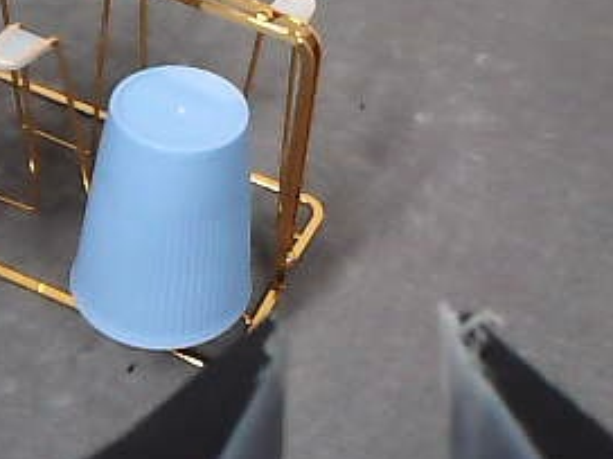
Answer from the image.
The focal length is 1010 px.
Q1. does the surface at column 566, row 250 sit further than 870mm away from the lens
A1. no

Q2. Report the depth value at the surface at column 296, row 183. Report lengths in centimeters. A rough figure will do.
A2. about 48cm

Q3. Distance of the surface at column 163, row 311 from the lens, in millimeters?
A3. about 439mm

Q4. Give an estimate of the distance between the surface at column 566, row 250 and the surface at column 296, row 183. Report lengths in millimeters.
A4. about 186mm

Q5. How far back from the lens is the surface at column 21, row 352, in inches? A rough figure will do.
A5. about 20in

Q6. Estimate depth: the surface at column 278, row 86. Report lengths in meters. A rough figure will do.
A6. about 0.64m

